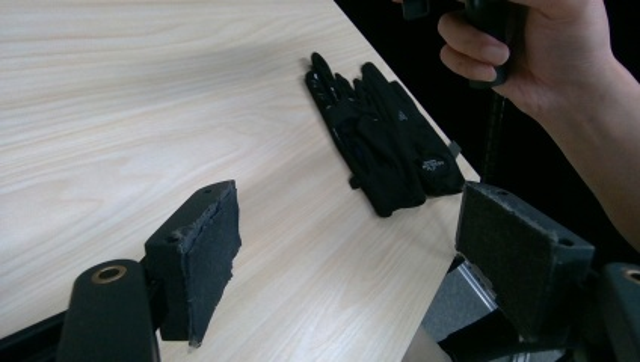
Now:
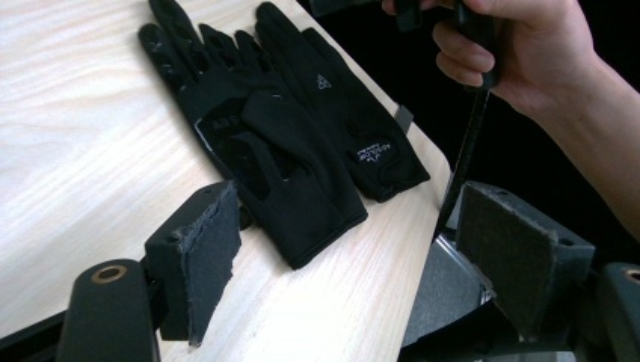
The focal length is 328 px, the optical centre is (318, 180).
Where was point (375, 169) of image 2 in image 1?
[432, 175]
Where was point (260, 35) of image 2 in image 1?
[366, 82]
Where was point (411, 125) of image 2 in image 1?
[459, 155]
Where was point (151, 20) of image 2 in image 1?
[312, 69]
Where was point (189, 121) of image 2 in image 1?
[329, 126]
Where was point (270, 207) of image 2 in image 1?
[371, 179]
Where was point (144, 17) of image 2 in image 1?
[307, 66]
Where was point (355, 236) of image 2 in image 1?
[416, 212]
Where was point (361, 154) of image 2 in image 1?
[423, 164]
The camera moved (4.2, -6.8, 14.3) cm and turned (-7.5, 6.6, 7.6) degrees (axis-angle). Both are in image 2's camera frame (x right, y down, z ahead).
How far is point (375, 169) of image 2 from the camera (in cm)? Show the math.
In image 1: (432, 175)
Lens distortion: small
Without the rotation = (432, 175) rotated by (7.5, -6.6, -7.6) degrees = (388, 120)
Shift in y = 120 - 169 = -49 px
Pixels from centre = 120 - 180 = -60 px
Depth = (focal length * move down - pixels from centre * move ahead) / shift = (328 * (-6.8) - (-60) * 14.3) / (-49) = (-2230.4 - (-858)) / (-49) = -1372.4 / (-49) = 28.0 cm
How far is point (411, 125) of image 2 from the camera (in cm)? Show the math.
In image 1: (459, 155)
Lens distortion: small
Without the rotation = (459, 155) rotated by (7.5, -6.6, -7.6) degrees = (412, 97)
Shift in y = 97 - 125 = -28 px
Pixels from centre = 97 - 180 = -83 px
Depth = (focal length * move down - pixels from centre * move ahead) / shift = (328 * (-6.8) - (-83) * 14.3) / (-28) = (-2230.4 - (-1186.9)) / (-28) = -1043.5 / (-28) = 37.3 cm
